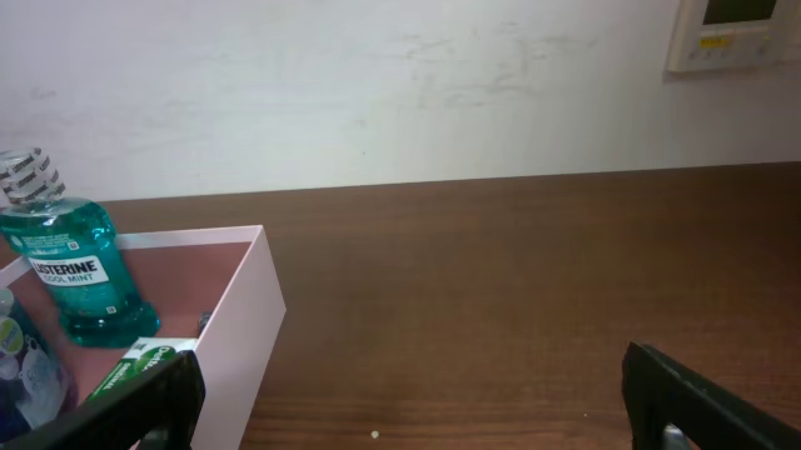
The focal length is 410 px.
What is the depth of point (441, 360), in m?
0.320
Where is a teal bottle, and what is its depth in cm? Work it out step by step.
Position in the image: (56, 229)
Endpoints: (35, 270), (111, 222)
Size in the image = sqrt((111 - 35)**2 + (270 - 222)**2) = 90 px
Real size ~ 6.9 cm
Distance from the camera = focal length * real size / size in the image = 410 * 6.9 / 90 = 31.4 cm
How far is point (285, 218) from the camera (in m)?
0.564
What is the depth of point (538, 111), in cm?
57.9
